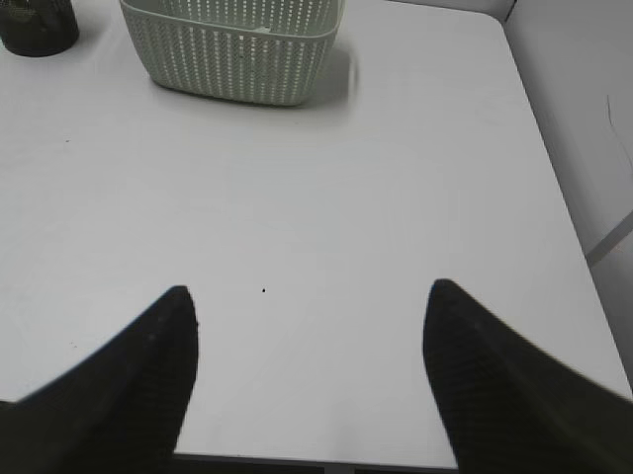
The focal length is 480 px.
Input: Is the green basket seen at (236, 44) higher or lower than the gripper's aim point in the wrist camera, and by what distance? (in centimeters) Roughly is fine.
Output: up by 3
Input: Would lining up on the green basket mean heading right?
Output: no
Input: Give the along-axis distance from the fingertip plane to the green basket. (in centimeters) Roughly is fine.
Output: 36
